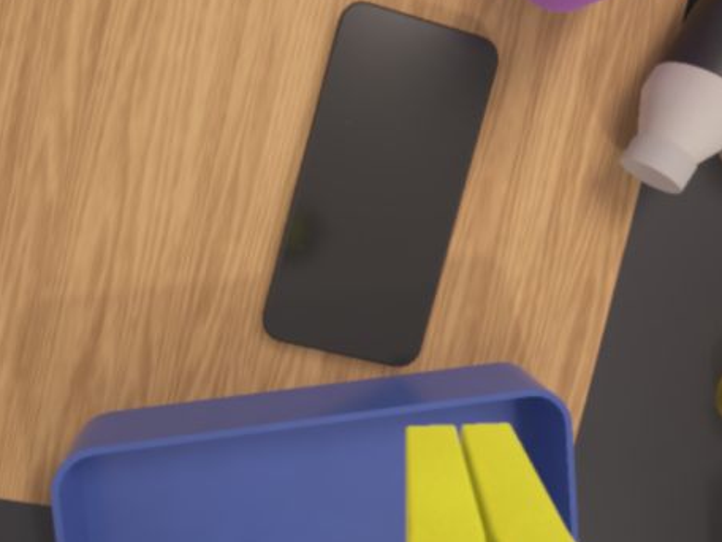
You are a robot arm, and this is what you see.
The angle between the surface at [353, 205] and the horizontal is 0°.
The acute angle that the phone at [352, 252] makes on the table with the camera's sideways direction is 75°.
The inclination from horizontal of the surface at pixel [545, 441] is 90°.
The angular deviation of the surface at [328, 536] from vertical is 90°.
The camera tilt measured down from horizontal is 76°.
